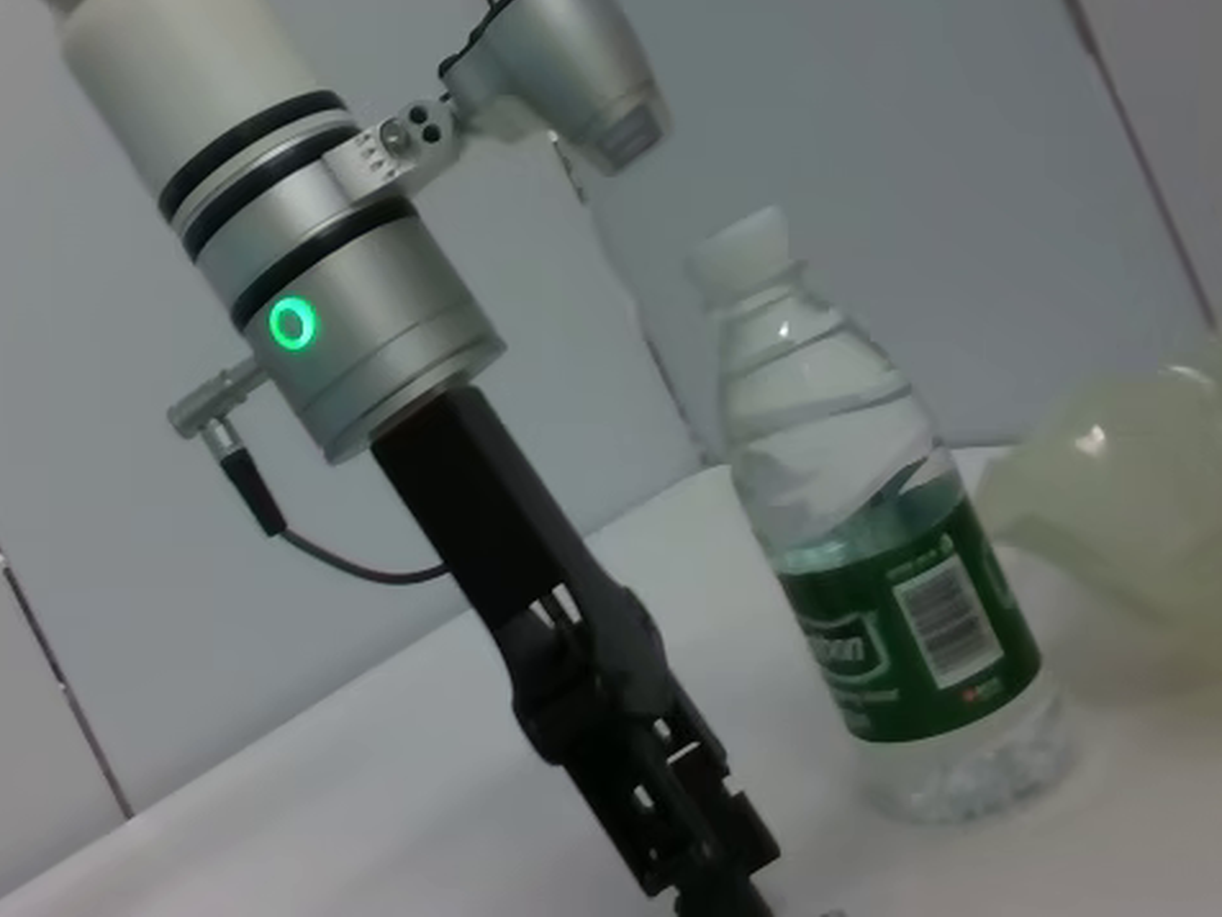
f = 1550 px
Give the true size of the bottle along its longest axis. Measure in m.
close to 0.175 m
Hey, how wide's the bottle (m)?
Best guess: 0.056 m.
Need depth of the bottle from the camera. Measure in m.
The camera is 0.421 m from the bottle.
